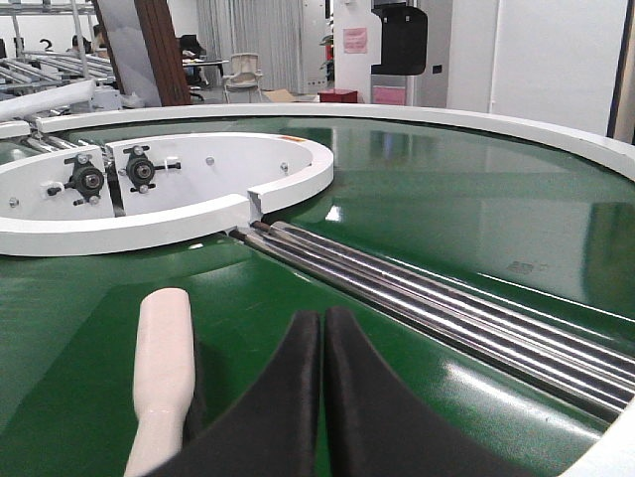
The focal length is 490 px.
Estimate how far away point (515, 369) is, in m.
0.389
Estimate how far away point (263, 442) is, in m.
0.067
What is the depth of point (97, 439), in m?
0.332
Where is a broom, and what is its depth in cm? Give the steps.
Position in the image: (163, 372)
Endpoints: (133, 381), (194, 386)
Size in the image = √((194 − 133)² + (386 − 381)²) = 61 px
True size ≈ 4.0 cm
Distance from the camera = focal length × true size ÷ size in the image = 490 × 4.0 ÷ 61 = 32.1 cm
